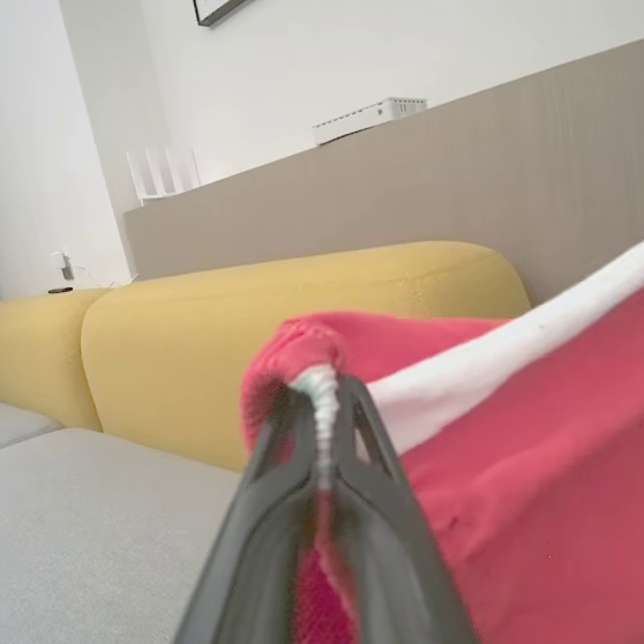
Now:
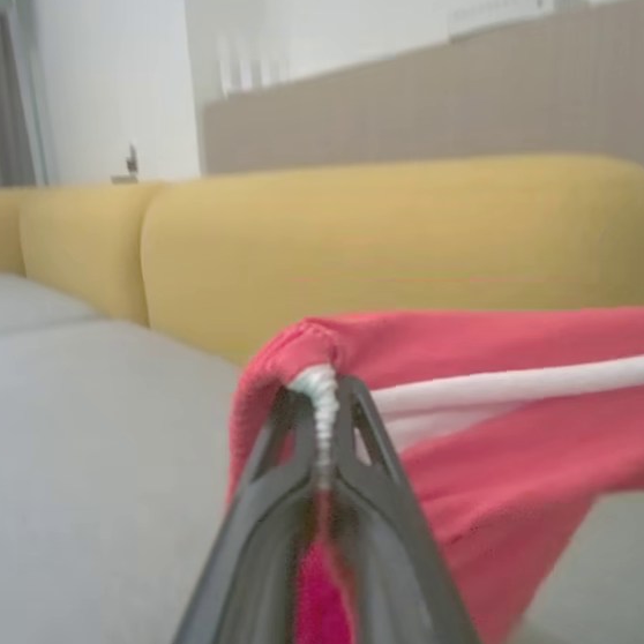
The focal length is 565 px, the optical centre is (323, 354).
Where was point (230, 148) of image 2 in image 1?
[154, 252]
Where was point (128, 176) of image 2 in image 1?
[64, 286]
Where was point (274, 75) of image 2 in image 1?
[184, 180]
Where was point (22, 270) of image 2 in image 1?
out of view
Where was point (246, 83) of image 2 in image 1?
[160, 190]
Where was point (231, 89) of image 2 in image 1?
[146, 197]
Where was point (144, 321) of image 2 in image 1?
[97, 426]
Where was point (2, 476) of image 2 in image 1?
out of view
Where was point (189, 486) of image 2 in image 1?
[137, 581]
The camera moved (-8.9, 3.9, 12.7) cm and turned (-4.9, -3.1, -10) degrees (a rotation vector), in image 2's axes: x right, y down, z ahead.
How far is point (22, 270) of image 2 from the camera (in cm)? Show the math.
Same point in image 1: out of view, so can't triangulate
Depth by eye ≈ 230.5 cm
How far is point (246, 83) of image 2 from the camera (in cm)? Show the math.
Same point in image 1: (160, 190)
Lens distortion: small
Corrected for the turn = (160, 190) rotated by (4.9, 3.1, 10) degrees = (224, 115)
Parallax in y = 115 − 83 = 32 px
Pixels from centre = 115 − 354 = -239 px
Depth = (focal length × move down − pixels from centre × move ahead) ÷ parallax = (565 × 3.9 − (-239) × 12.7) ÷ 32 = (2203.5 − (-3035.3)) ÷ 32 = 5238.8 ÷ 32 = 163.7 cm
